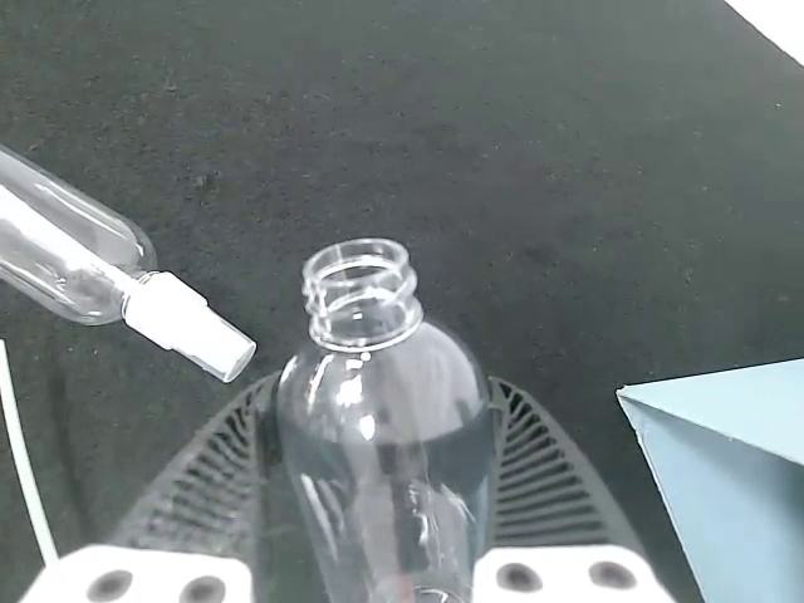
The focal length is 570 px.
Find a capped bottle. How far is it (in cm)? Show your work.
Location: (77, 256)
Opposite edges: (82, 324), (139, 228)
Apparent span = sqrt((139 - 82)^2 + (324 - 228)^2) = 112 px
True span: about 4.0 cm
Depth = focal length * true span / apparent span = 570 * 4.0 / 112 = 20.4 cm
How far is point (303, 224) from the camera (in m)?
0.239
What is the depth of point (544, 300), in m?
0.233
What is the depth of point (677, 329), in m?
0.232
